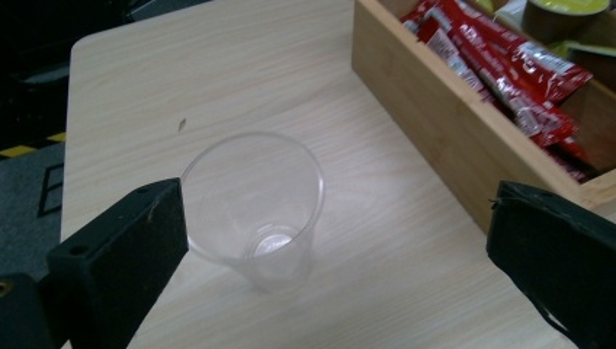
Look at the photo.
- Camera-to-point at (507, 103) range (mm)? Return JSON.
- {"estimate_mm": 186}
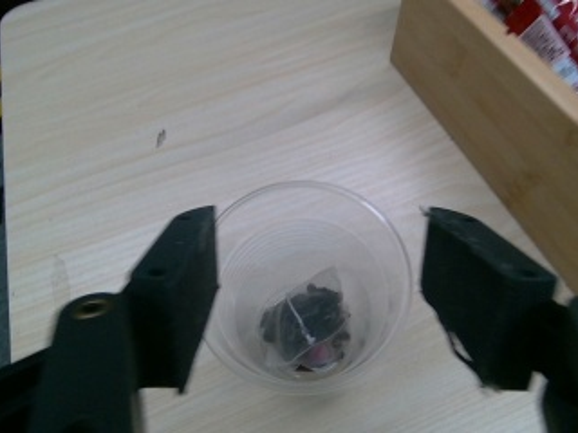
- Camera-to-point at (15, 40) range (mm)? Return JSON.
- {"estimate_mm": 343}
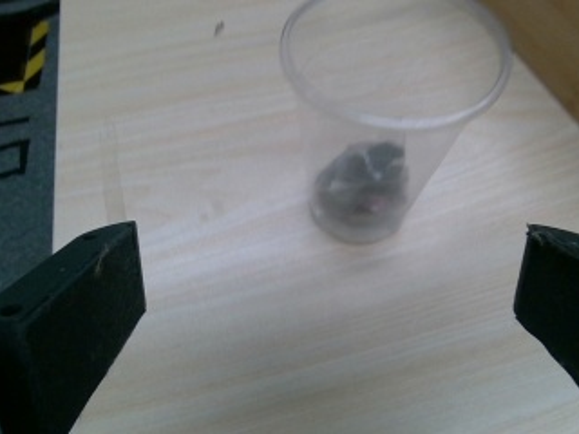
- Camera-to-point at (232, 47) range (mm)? Return JSON.
- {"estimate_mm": 267}
